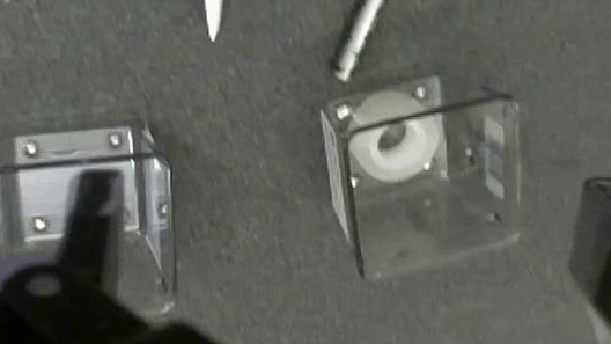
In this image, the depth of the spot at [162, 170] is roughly 51.4 cm.
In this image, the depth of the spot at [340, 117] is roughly 52.9 cm.
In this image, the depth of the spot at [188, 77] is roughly 50.8 cm.
